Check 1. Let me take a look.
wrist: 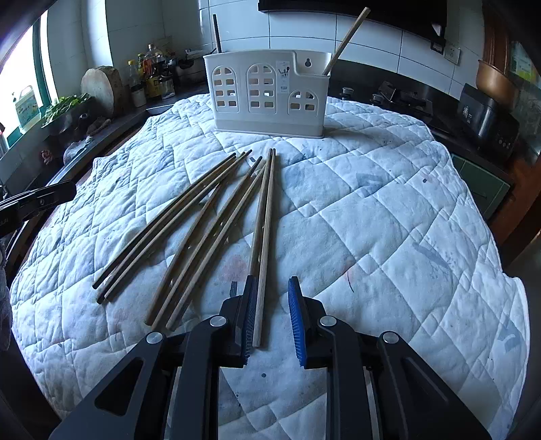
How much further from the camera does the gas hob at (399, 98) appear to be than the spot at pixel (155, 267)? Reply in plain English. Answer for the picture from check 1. The difference in camera distance, the gas hob at (399, 98) minus the spot at pixel (155, 267), is 393 mm.
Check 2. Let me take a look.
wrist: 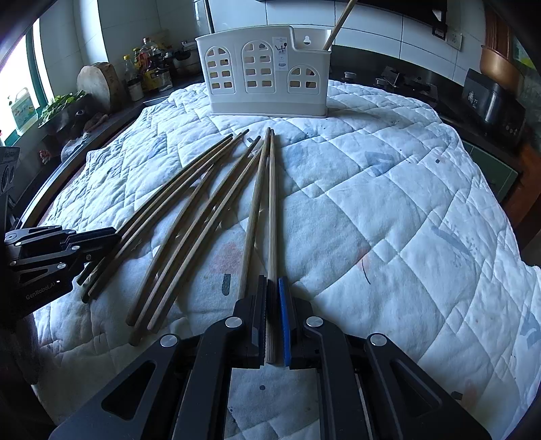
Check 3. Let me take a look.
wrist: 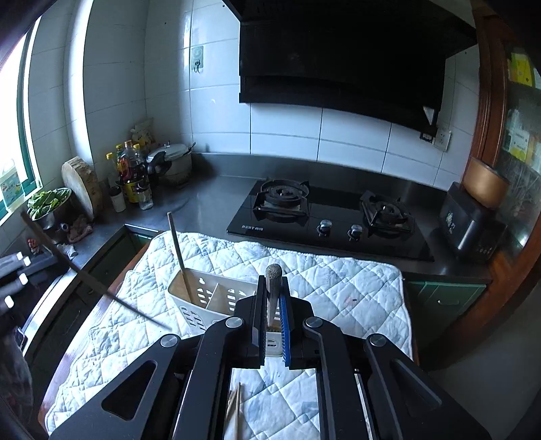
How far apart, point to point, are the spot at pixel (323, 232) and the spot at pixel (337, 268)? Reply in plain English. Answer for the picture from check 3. distance from the spot at pixel (323, 232) to the spot at pixel (337, 268) is roughly 181 mm
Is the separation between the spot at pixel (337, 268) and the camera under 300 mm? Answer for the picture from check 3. no
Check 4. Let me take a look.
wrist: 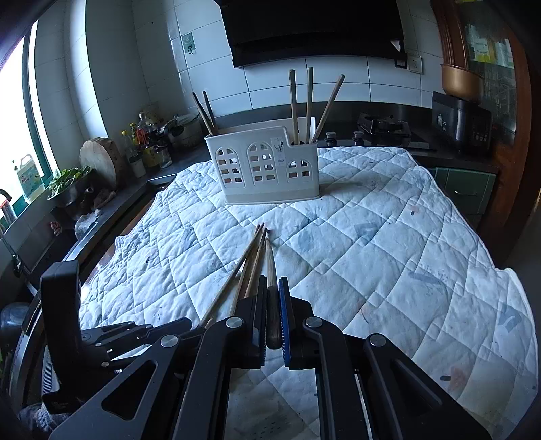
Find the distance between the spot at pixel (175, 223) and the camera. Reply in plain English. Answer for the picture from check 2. Relative to the camera, the spot at pixel (175, 223) sits at a depth of 154 mm.
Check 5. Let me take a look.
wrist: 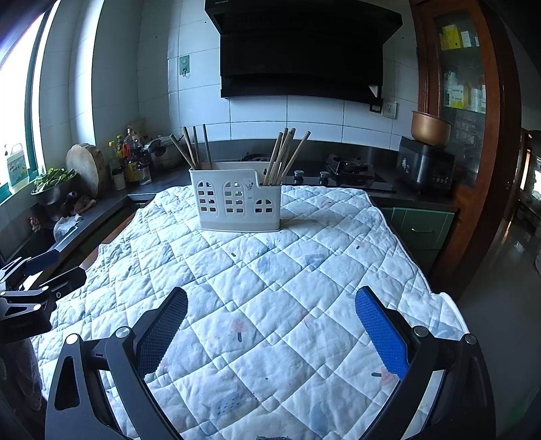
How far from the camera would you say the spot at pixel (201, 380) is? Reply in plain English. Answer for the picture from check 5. The spot at pixel (201, 380) lies at roughly 185 mm from the camera.
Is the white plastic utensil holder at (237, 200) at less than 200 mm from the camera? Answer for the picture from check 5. no
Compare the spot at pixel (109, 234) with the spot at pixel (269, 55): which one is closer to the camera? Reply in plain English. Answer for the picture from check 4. Comparing how far the spot at pixel (109, 234) and the spot at pixel (269, 55) are from the camera, the nearer is the spot at pixel (109, 234).
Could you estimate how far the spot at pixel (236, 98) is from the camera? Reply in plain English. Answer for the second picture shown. The distance from the camera to the spot at pixel (236, 98) is 267 mm.
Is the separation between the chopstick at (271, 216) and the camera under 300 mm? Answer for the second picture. yes
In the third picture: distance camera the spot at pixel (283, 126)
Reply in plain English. The spot at pixel (283, 126) sits 866 mm from the camera.
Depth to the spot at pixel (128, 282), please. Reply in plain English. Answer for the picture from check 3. The distance between the lens and the spot at pixel (128, 282) is 439 mm.
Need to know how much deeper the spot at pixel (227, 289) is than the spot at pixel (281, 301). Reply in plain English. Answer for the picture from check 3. How much farther the spot at pixel (227, 289) is than the spot at pixel (281, 301) from the camera: 226 mm.
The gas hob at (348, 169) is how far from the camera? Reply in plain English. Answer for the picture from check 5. Relative to the camera, the gas hob at (348, 169) sits at a depth of 885 mm.
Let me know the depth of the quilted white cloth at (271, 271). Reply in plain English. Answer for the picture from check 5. The quilted white cloth at (271, 271) appears at a camera distance of 353 mm.
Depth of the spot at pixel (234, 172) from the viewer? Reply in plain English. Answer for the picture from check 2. The distance from the camera to the spot at pixel (234, 172) comes out to 191 mm.
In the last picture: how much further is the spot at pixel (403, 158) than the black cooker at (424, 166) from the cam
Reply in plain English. The front-to-back separation from the black cooker at (424, 166) back to the spot at pixel (403, 158) is 132 mm.
